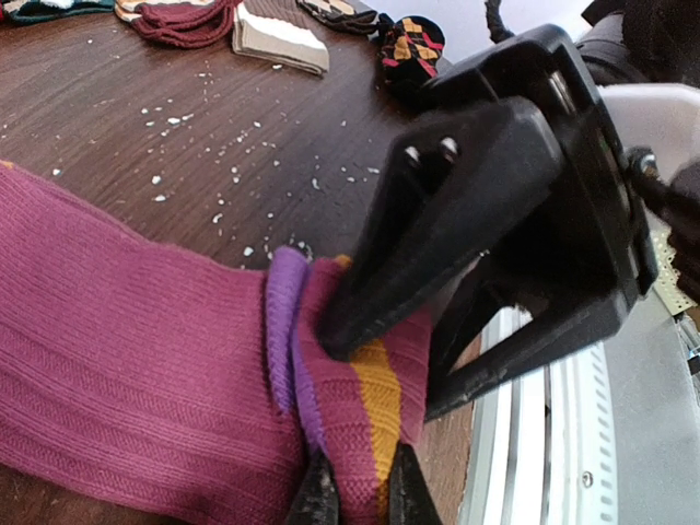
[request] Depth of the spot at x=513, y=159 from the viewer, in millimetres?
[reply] 75 millimetres
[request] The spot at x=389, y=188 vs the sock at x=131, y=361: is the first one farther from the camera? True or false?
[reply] True
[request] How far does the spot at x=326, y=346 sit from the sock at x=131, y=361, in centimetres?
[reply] 5.2 centimetres
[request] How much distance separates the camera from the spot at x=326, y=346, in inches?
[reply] 3.7 inches
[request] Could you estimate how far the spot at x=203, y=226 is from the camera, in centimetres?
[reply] 12.7 centimetres
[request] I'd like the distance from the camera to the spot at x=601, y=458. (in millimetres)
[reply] 174 millimetres
